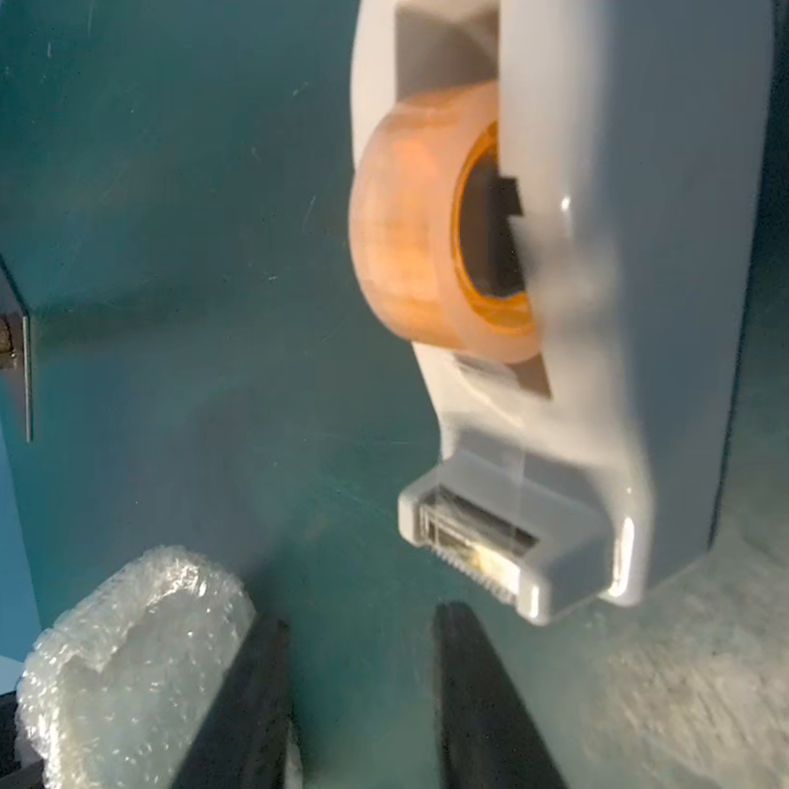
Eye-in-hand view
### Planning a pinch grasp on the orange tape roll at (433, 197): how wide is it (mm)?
About 26 millimeters

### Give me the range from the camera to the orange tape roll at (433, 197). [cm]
About 9.8 centimeters

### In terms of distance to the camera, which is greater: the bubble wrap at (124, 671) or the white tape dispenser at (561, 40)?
The bubble wrap

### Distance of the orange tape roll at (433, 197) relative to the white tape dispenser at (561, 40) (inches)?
About 1.0 inches

